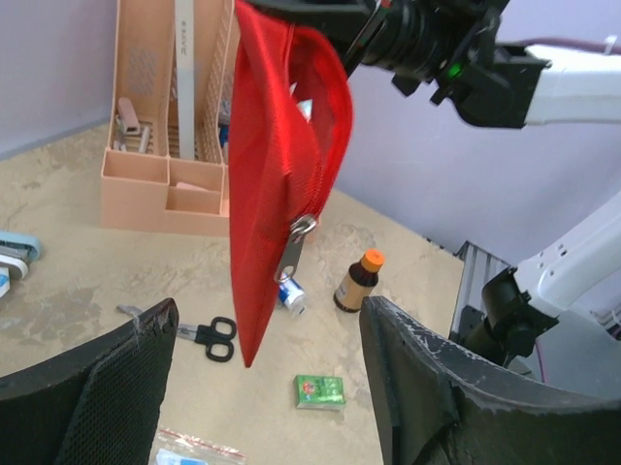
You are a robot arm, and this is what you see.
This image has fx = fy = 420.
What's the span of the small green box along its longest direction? 54 millimetres
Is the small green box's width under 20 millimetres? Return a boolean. false
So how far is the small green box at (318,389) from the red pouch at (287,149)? 400 millimetres
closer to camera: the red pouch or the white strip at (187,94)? the red pouch
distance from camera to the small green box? 478 millimetres
